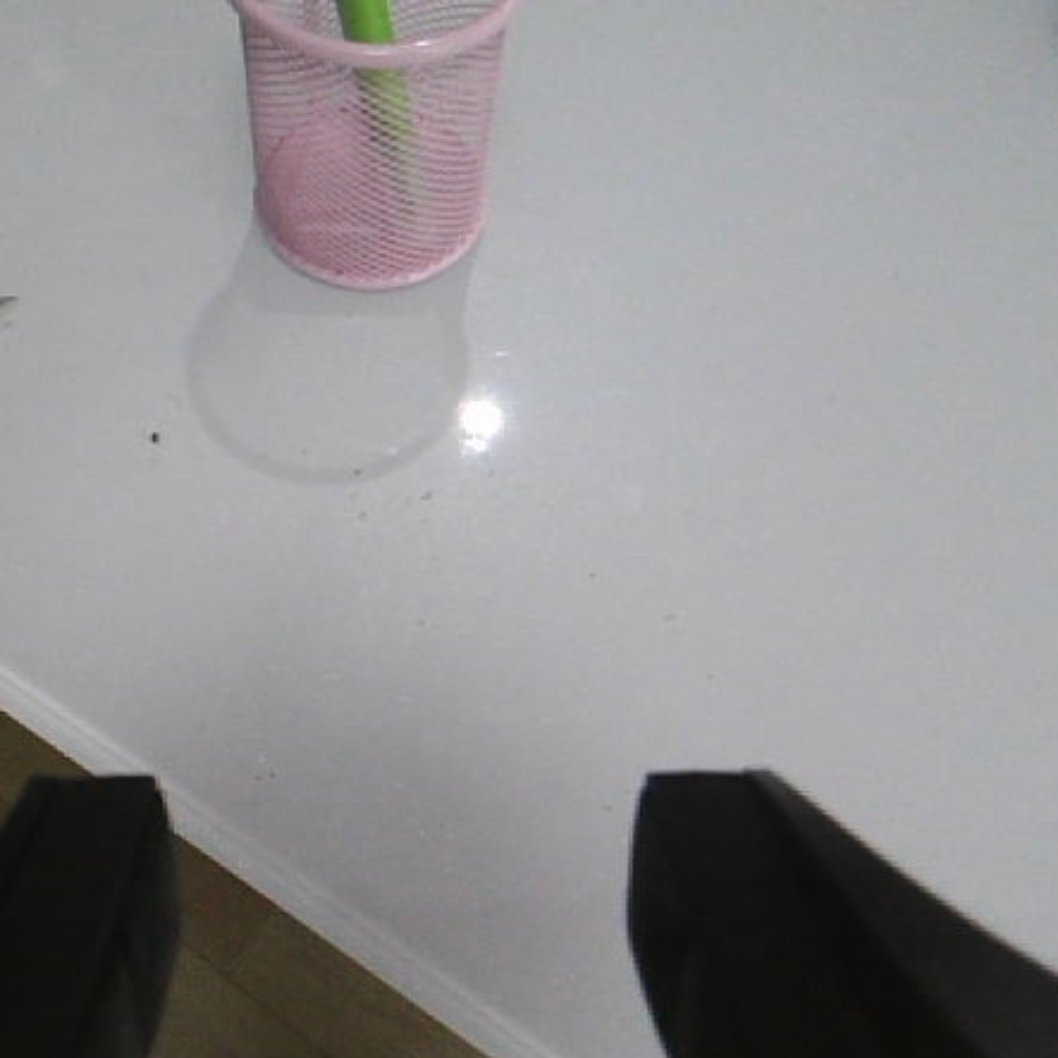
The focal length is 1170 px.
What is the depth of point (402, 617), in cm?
34.4
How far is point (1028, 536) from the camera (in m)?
0.360
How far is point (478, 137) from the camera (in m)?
0.362
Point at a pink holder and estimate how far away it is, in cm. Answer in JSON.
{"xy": [368, 132], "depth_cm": 33.7}
